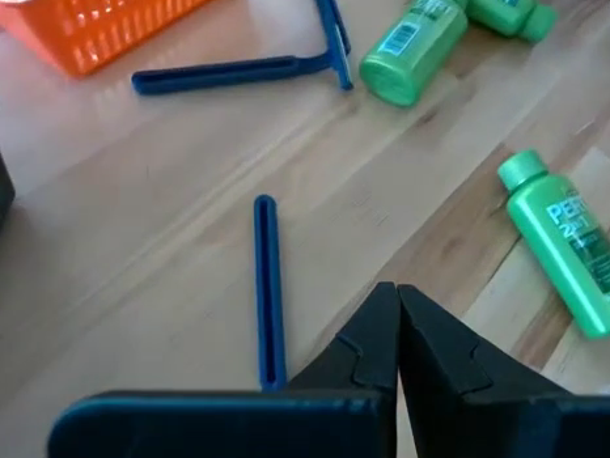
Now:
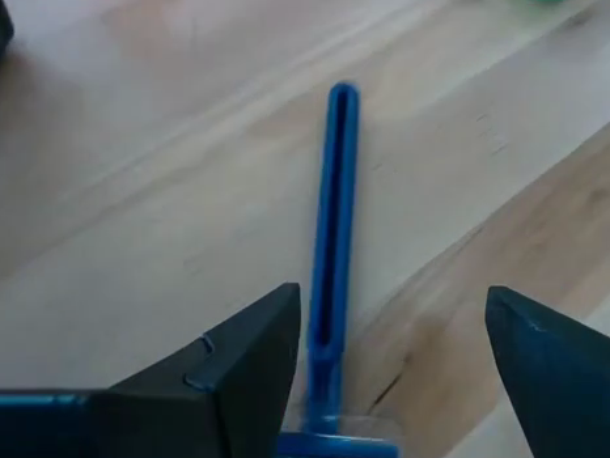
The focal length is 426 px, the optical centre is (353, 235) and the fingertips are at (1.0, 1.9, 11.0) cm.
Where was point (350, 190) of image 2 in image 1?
[276, 272]
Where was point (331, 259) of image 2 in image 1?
[269, 321]
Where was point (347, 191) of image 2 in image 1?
[275, 273]
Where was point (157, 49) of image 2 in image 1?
[122, 186]
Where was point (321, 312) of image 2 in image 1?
[267, 359]
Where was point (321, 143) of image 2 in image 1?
[252, 240]
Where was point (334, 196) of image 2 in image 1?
[265, 276]
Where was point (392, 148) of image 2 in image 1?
[305, 234]
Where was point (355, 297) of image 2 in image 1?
[290, 347]
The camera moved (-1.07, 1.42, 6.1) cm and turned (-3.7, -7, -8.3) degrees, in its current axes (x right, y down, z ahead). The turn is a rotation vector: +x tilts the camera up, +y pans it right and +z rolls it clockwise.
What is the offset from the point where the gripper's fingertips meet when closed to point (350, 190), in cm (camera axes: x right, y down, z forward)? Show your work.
Same point in image 1: (276, 272)
Lens distortion: small
Corrected for the turn = (276, 272) rotated by (3.7, 7, 8.3) degrees = (326, 237)
Disparity in y = 237 - 190 = 47 px
Pixels from centre = 237 - 235 = 2 px
Depth = (focal length · move down - pixels from centre · move ahead) / disparity = (426 · 1.42 - 2 · 6.1) / 47 = (604.92 - 12.2) / 47 = 592.72 / 47 = 12.6 cm
Right of the camera = (x - centre x) · depth / focal length = (350 - 353) · 12.6 / 426 = -0.1 cm
Down from the camera = (y - centre y) · depth / focal length = (190 - 235) · 12.6 / 426 = -1.3 cm
Offset = (right, down, depth) - fingertips = (-0.1, -1.3, 12.6) - (1.0, 1.9, 11.0) = (-1.1, -3.2, 1.6) cm
Would the fingertips close on that exact spot? no
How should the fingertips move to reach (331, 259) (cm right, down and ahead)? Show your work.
Same point in image 1: (269, 321)
Lens distortion: small
Corrected for the turn = (269, 321) rotated by (3.7, 7, 8.3) degrees = (313, 283)
Disparity in y = 283 - 259 = 24 px
Pixels from centre = 283 - 235 = 48 px
Depth = (focal length · move down - pixels from centre · move ahead) / disparity = (426 · 1.42 - 48 · 6.1) / 24 = (604.92 - 292.8) / 24 = 312.12 / 24 = 13.0 cm
Right of the camera = (x - centre x) · depth / focal length = (331 - 353) · 13.0 / 426 = -0.7 cm
Down from the camera = (y - centre y) · depth / focal length = (259 - 235) · 13.0 / 426 = 0.7 cm
Offset = (right, down, depth) - fingertips = (-0.7, 0.7, 13.0) - (1.0, 1.9, 11.0) = (-1.7, -1.2, 2.0) cm
Would the fingertips close on that exact spot? no
